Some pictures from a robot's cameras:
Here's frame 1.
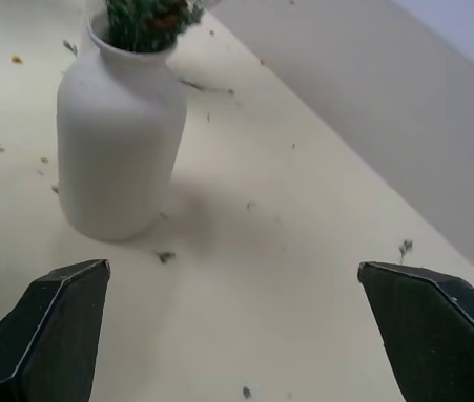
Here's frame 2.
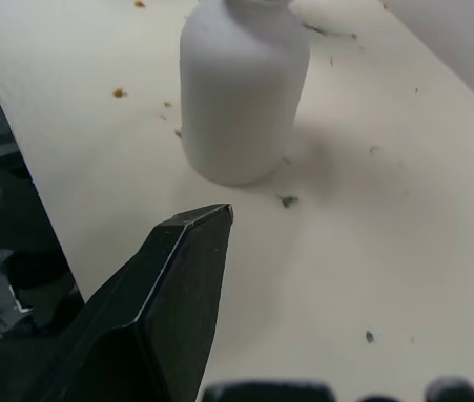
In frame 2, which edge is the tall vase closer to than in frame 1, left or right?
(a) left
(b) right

(b) right

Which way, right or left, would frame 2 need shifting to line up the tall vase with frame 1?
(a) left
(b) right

(a) left

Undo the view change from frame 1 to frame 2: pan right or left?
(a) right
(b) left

(a) right

